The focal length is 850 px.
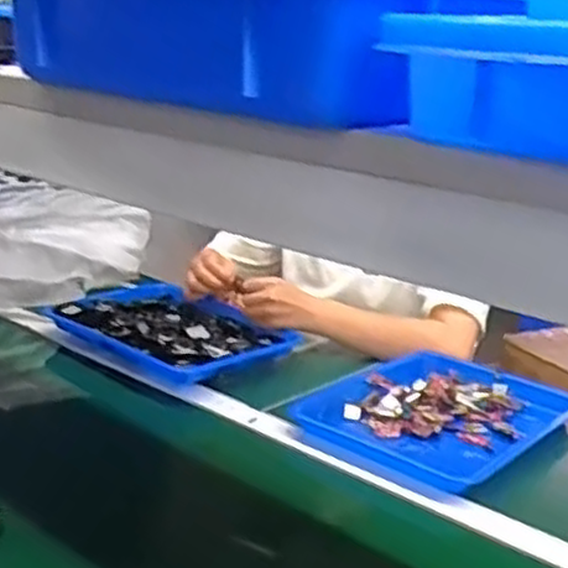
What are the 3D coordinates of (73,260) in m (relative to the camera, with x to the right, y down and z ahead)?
(-0.334, -0.036, 1.359)

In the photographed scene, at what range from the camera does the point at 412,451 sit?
0.96 meters

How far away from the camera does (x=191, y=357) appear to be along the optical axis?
107.6 centimetres

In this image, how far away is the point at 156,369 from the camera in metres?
1.11

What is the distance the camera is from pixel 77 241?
1.41 metres

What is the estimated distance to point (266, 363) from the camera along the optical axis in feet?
3.64

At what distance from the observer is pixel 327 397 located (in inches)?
41.12

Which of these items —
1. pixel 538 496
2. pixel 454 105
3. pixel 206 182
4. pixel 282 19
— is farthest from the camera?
pixel 538 496

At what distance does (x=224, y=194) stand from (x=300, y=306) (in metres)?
0.48

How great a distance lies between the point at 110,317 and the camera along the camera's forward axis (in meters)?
1.18

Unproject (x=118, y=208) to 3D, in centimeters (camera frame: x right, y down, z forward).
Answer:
(-27.3, -12.2, 141.9)

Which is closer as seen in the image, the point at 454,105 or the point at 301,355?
the point at 454,105

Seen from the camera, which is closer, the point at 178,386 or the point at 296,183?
the point at 296,183

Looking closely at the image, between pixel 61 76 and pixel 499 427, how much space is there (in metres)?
0.71

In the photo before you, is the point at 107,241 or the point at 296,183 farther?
the point at 107,241

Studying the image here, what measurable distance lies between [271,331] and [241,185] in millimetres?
472

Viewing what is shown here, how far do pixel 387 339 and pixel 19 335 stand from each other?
1.953 feet

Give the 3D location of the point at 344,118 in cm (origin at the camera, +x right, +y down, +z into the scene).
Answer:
(2.4, -6.6, 35.7)

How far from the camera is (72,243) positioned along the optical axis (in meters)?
1.40

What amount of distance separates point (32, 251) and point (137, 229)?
176mm

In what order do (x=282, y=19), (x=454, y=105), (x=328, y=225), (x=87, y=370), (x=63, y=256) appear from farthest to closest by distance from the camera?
(x=63, y=256) > (x=87, y=370) > (x=328, y=225) > (x=282, y=19) > (x=454, y=105)

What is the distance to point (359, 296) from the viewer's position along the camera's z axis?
4.385 ft

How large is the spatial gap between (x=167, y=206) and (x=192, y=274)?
0.54 metres
